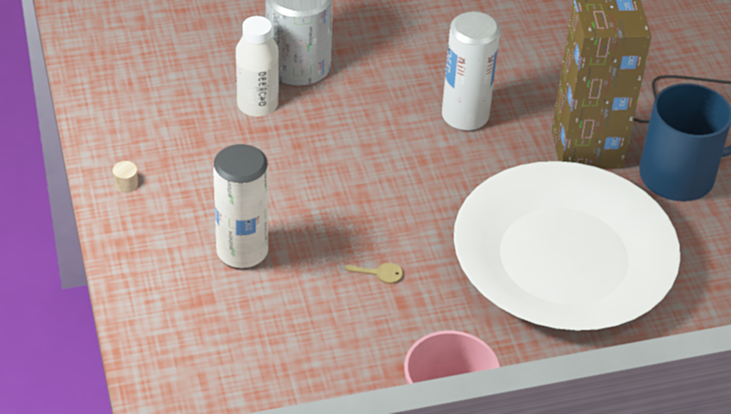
Question: How far away does the can at (x=241, y=205) sit from the point where this was shot in metres?
Answer: 1.67 meters

Question: Depth estimate for pixel (x=173, y=52), please. [metres]
Answer: 1.96 meters

Question: depth of the bottle at (x=257, y=68)
[metres]
Answer: 1.84 meters

Question: What distance separates the box at (x=600, y=82) from the camera in metres?
Answer: 1.76 meters

Question: How far does the key at (x=382, y=272) sit from the can at (x=241, y=205) in metres?
Answer: 0.17 meters

Question: In this picture, how far from the camera is the key at (x=382, y=272) in metres?
Answer: 1.74 meters

Question: Need the camera-distance difference: pixel (x=494, y=30) minus pixel (x=538, y=378). [metres]
Answer: 0.70 meters

Question: I'd like to know the distance between the box at (x=600, y=82) and pixel (x=494, y=30). [metres]
Answer: 0.13 meters

